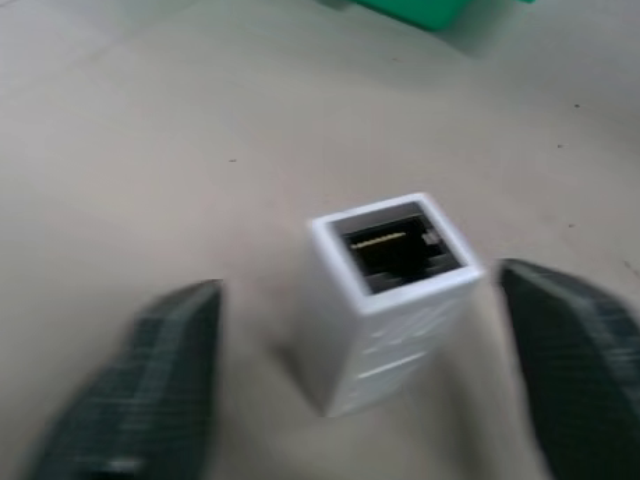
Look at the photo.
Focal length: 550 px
The camera is separated from the white coupler @ (384, 292) by 0.077 m.
Depth-wise, point (438, 34) exceeds point (361, 350) by 0.107 m.
From where the picture was taken, point (597, 376) is about 0.069 m away.
The distance between the lens and point (251, 94) is 0.157 m.
